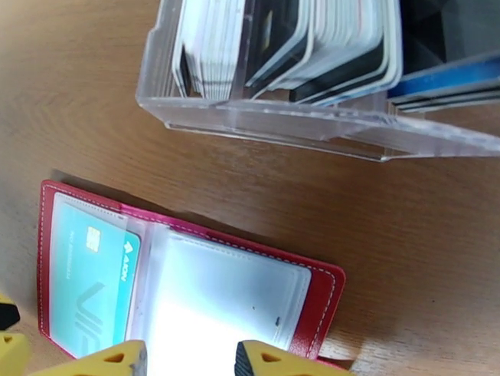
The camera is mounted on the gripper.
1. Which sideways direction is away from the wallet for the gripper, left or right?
Right.
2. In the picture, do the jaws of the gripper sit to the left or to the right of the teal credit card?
Right.
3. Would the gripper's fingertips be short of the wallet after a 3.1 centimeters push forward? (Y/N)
Y.
